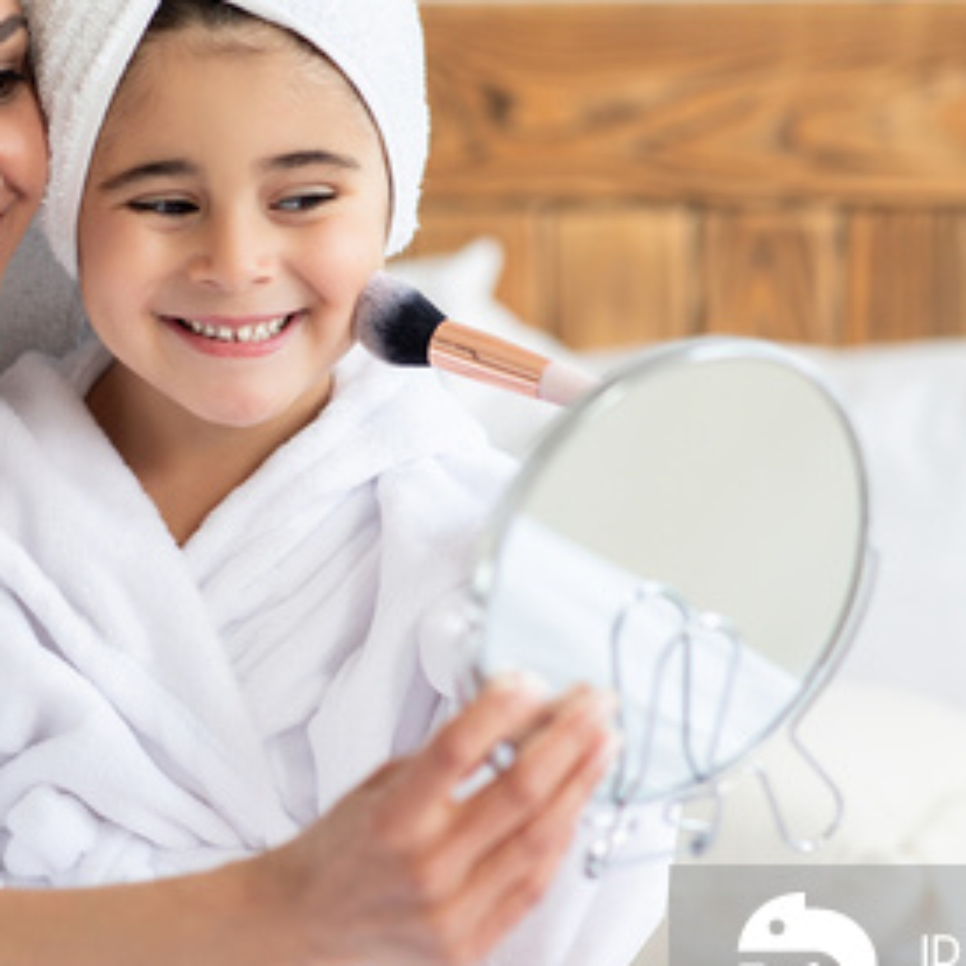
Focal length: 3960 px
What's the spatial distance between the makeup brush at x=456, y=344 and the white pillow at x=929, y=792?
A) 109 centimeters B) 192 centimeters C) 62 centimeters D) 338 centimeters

C

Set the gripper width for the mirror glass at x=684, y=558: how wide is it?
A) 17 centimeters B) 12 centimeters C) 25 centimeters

A

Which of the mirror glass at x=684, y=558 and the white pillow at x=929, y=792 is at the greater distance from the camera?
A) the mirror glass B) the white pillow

B

